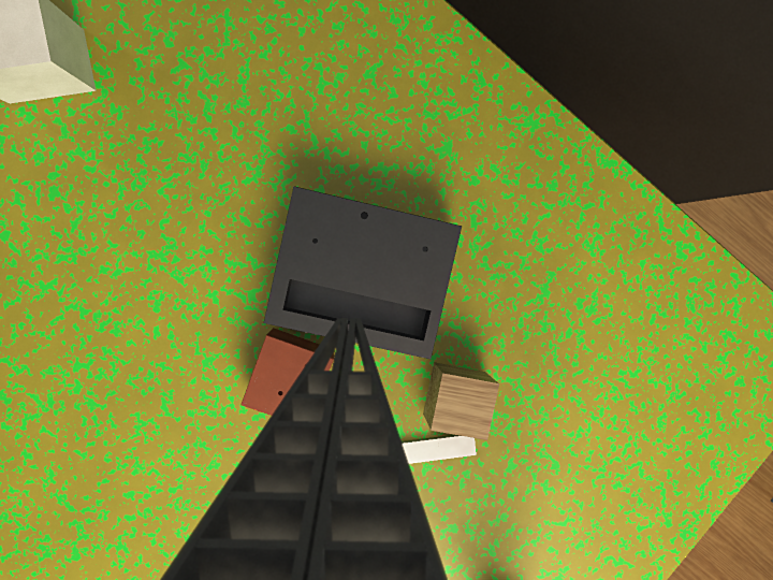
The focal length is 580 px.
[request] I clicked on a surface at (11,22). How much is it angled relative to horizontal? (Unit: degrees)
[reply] 0
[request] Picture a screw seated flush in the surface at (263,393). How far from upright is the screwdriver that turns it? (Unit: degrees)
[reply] 0
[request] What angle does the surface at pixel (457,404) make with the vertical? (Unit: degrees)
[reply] 90
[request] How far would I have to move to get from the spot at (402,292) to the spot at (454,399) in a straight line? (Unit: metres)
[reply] 0.10
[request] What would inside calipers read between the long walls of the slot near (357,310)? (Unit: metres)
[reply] 0.03
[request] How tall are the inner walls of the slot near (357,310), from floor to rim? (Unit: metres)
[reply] 0.03
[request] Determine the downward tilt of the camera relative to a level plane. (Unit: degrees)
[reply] 85
